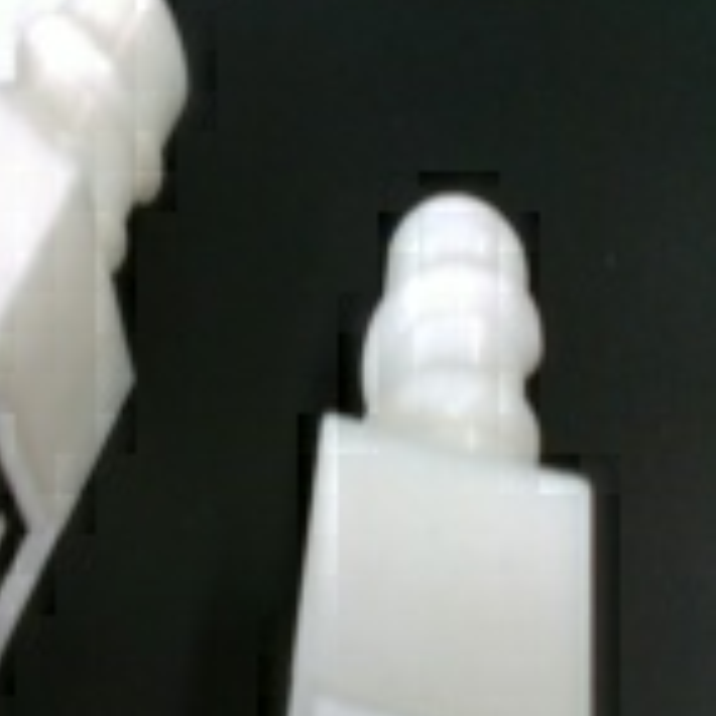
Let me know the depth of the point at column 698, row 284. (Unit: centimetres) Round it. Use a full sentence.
From the viewpoint of this photo, the point at column 698, row 284 is 14cm away.
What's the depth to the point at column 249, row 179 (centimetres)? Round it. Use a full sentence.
The range from the camera to the point at column 249, row 179 is 14cm.
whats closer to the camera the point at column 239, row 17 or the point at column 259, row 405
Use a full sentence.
Of the point at column 239, row 17 and the point at column 259, row 405, the shallower in depth is the point at column 259, row 405.
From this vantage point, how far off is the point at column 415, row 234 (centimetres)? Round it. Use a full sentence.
The point at column 415, row 234 appears at a camera distance of 11cm.
